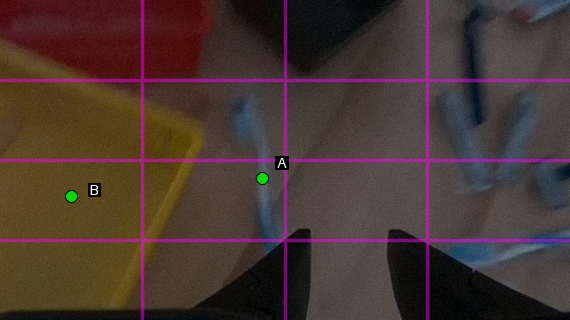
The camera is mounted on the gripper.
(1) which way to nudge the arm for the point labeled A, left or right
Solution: left
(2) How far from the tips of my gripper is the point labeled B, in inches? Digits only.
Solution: 6.6
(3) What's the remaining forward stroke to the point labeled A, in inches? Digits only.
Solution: 4.3
